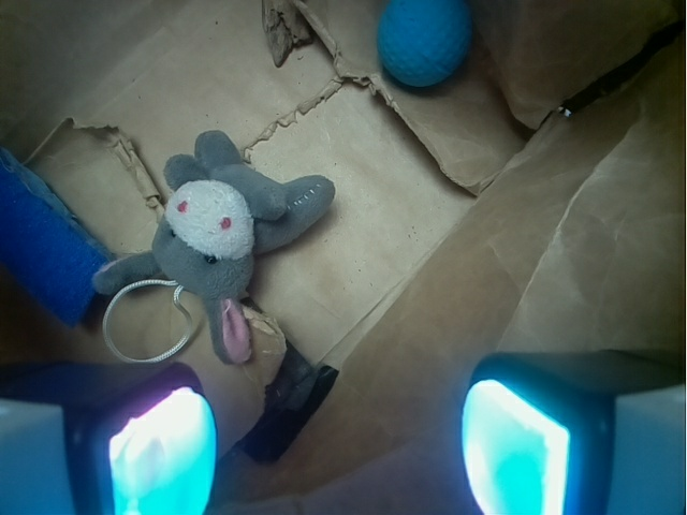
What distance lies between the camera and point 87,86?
15.3 cm

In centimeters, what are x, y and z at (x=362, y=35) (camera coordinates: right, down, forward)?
(1.7, -10.7, 16.2)

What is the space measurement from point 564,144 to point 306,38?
0.120m

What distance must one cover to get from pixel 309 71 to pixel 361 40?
1.11 inches

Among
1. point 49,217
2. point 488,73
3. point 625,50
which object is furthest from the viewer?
point 488,73

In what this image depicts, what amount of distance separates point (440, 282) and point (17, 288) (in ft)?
0.582

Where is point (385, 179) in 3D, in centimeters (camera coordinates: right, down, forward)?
(2.8, -3.9, 16.5)

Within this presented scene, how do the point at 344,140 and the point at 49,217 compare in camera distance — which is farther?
the point at 344,140

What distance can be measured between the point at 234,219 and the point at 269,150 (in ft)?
0.198

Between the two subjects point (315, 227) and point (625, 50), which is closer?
point (625, 50)

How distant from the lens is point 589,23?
99 millimetres

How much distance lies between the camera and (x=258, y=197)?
0.398 ft

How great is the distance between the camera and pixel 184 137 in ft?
0.522

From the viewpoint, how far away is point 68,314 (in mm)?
131

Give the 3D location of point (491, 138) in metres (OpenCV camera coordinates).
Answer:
(0.076, -0.057, 0.160)

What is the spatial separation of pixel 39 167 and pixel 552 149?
211mm

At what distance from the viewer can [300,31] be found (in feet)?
0.519

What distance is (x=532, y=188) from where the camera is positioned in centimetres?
11.7

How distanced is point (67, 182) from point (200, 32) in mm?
93

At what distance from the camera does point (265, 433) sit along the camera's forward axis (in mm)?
140

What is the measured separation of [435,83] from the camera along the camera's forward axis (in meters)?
0.151

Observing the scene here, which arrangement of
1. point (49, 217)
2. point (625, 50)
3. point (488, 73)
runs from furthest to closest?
point (488, 73)
point (49, 217)
point (625, 50)

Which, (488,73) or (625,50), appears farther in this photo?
(488,73)
